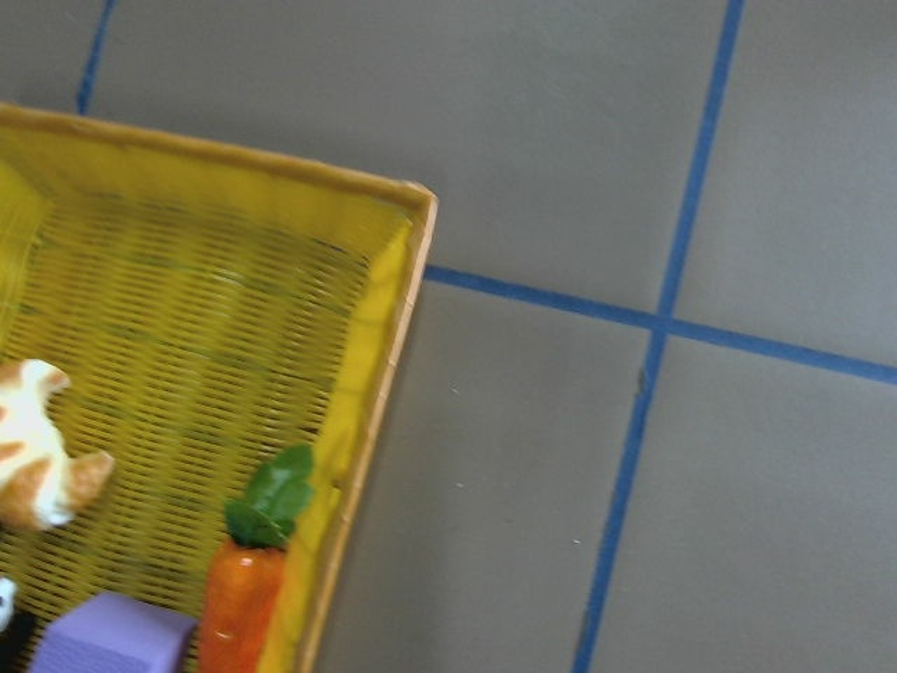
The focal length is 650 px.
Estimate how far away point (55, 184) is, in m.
0.404
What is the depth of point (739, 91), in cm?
40.6
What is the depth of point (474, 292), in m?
0.404
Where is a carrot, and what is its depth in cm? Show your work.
Location: (244, 581)
Opposite edges: (219, 548), (282, 568)
Span in pixels = √((282 - 219)² + (568 - 548)²) = 66 px
Physical span ≈ 3.7 cm
Distance = focal length · physical span / span in pixels = 650 · 3.7 / 66 = 36.4 cm
